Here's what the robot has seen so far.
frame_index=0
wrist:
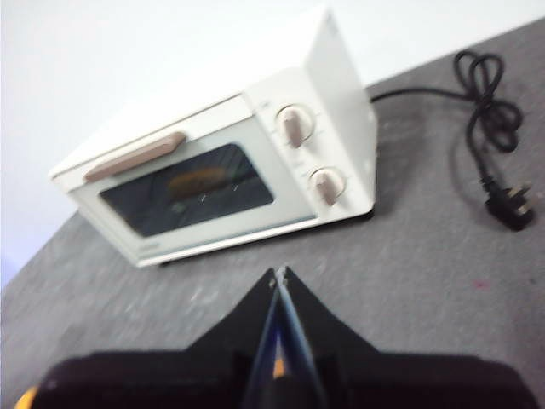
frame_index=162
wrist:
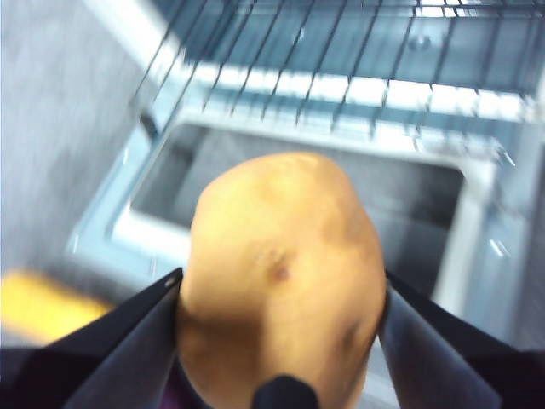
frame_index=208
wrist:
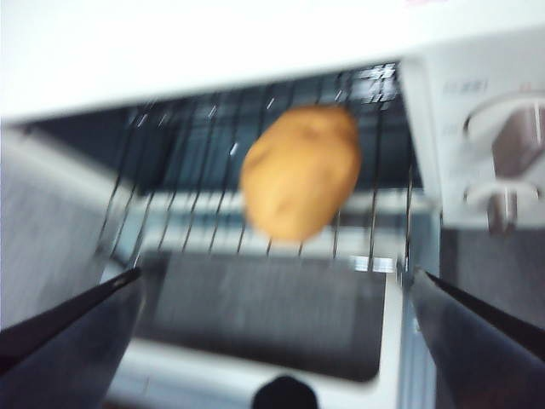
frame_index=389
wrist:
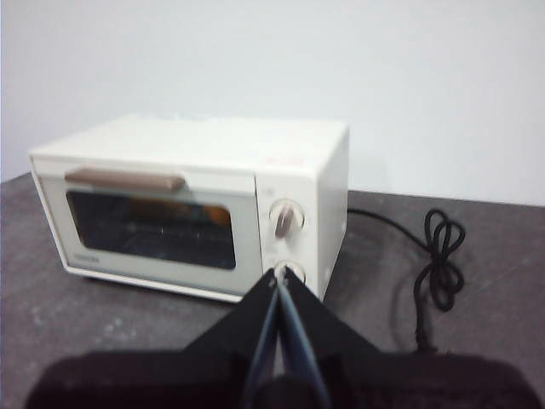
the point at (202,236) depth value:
43.6 centimeters.
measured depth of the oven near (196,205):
41.7 centimeters.
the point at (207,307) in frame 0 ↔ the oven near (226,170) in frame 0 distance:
16.8 centimeters.
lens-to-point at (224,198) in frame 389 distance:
40.0 centimeters.
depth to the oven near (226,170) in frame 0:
41.6 centimeters.
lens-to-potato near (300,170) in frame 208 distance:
19.5 centimeters.
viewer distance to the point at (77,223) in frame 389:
48.8 centimeters.
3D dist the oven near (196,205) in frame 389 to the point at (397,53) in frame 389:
46.5 centimeters.
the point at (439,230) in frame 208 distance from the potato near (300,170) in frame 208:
14.4 centimeters.
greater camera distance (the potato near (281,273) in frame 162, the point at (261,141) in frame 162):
The point at (261,141) in frame 162.
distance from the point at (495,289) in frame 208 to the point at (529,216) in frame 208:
6.0 centimeters.
